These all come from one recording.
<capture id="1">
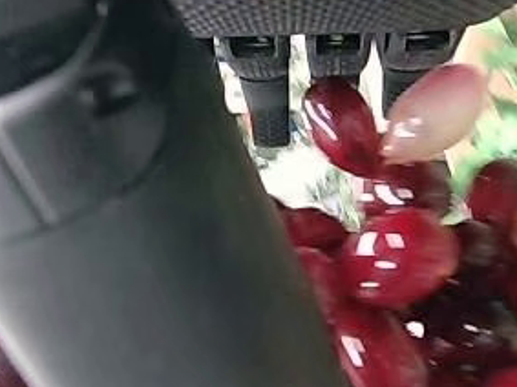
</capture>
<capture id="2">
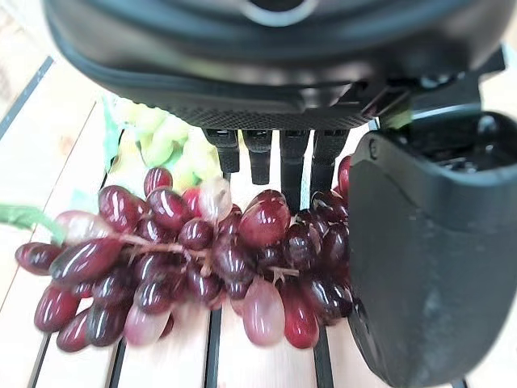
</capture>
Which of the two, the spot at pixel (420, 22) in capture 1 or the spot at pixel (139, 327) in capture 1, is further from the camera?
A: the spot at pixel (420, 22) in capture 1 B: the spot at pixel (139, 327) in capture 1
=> A
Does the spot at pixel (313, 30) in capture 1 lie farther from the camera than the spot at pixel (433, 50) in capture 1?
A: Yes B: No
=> B
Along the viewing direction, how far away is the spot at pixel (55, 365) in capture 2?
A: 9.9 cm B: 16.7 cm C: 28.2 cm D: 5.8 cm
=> B
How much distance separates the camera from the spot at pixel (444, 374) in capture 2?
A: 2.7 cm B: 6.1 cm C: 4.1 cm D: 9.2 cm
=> B
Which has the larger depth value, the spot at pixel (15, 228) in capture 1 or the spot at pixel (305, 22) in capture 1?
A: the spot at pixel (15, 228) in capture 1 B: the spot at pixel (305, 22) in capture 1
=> B
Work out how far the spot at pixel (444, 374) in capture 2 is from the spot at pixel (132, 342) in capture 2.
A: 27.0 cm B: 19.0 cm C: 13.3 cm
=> C
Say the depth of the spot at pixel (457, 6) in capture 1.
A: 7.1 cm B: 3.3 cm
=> A
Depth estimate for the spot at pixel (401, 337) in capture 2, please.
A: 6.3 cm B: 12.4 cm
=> A
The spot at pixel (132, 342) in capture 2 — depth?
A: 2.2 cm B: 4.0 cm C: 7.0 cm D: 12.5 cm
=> D
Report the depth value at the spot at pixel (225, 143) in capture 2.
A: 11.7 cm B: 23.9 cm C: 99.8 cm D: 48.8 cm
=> A
